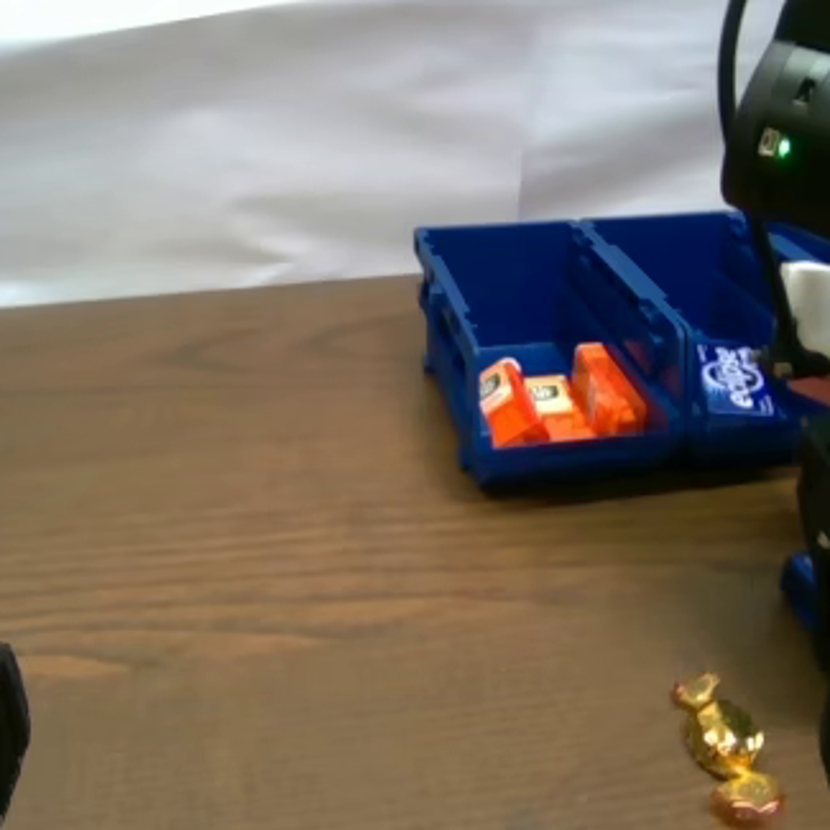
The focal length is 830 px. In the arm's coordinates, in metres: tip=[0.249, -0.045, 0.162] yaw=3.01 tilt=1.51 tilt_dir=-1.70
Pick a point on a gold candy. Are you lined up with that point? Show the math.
Gold candy: at (726, 739)
Going straight down, the gripper lands: below the image
Offset right in the image ≈ 0.099 m
Offset up in the image ≈ 0.122 m
Image right, in the arm's axes = (cos(yaw), sin(yaw)) = (cos(3.01), sin(3.01)) = (-0.991, 0.131)
Image up, in the arm's axes = (-sin(yaw), cos(yaw)) = (-0.131, -0.991)
Move = offset right × image right + offset up × image up = 0.099 × (-0.991, 0.131) + 0.122 × (-0.131, -0.991) = (-0.114, -0.108) m
Goal = tip + move = (0.249, -0.045) + (-0.114, -0.108) = (0.135, -0.153) m
Distance to move = √((-0.114)² + (-0.108)²) = 0.157 m
Lined up (within 0.02 m)? 0.157 ≥ 0.02, so no
